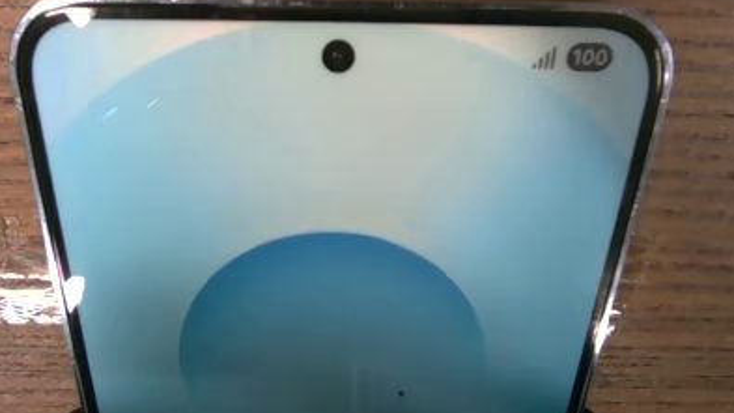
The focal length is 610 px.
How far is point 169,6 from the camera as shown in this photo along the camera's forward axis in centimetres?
6.3

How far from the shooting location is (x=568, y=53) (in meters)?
0.065

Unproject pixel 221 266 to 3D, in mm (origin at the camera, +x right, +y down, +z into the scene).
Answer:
(-18, 7, 72)

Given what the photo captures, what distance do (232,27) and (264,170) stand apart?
1.6 cm

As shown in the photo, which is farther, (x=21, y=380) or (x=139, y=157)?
(x=21, y=380)

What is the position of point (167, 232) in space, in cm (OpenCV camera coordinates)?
(-2.4, 0.3, 7.0)

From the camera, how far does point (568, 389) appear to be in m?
0.082

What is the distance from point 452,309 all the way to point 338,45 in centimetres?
3.5

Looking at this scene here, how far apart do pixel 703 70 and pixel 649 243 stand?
0.077 feet

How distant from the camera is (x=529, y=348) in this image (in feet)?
0.259

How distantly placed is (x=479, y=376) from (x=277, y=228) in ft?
0.109

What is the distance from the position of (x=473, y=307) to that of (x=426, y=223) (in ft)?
0.043

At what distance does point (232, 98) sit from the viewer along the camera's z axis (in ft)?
0.211

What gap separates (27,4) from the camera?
0.068 meters

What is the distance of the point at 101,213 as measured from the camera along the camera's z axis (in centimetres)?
6.9

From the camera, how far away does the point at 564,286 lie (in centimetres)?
7.6

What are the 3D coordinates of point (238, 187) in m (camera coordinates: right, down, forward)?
(-0.015, -0.002, 0.068)

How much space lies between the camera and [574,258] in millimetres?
74

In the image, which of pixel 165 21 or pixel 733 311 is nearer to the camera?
pixel 165 21

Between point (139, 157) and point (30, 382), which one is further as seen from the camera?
point (30, 382)

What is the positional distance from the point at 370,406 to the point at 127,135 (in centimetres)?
4.7
